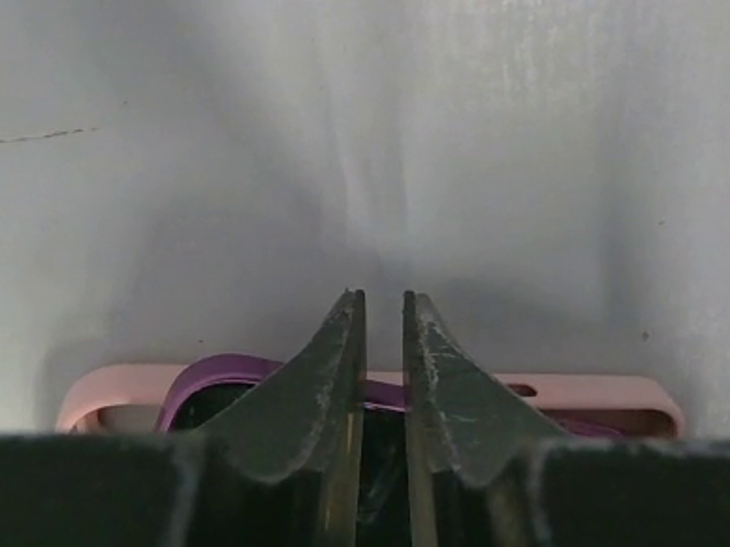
Query: Tell me the distance between the camera and the spot at pixel (x=510, y=384). Answer in centimeters. No need to be exact. Leave out the unit.
Result: 18
Query: Which is nearer in depth, the spot at pixel (x=478, y=536) or the spot at pixel (x=380, y=40)?
Result: spot at pixel (x=478, y=536)
Query: Where along the depth axis is the spot at pixel (x=561, y=98), counting from the camera in centimeters? No need to be exact. Leave out the unit.
Result: 15
Query: What's the distance from my viewpoint to the spot at pixel (x=309, y=46) in centimeters? No need to be exact. Leave out the unit.
Result: 14
Query: What depth would a depth sensor at the camera report for the spot at pixel (x=727, y=79) in centimeters? No need to be exact. Leave out the unit.
Result: 15
Query: I want to know how far the spot at pixel (x=330, y=217) is from the camera. Answer in centimeters. No need to be exact. Leave out the unit.
Result: 15
Query: What's the straight distance from the spot at pixel (x=478, y=536) over to the spot at pixel (x=380, y=40) in centimeters? No need to be exact. Leave out the unit.
Result: 11
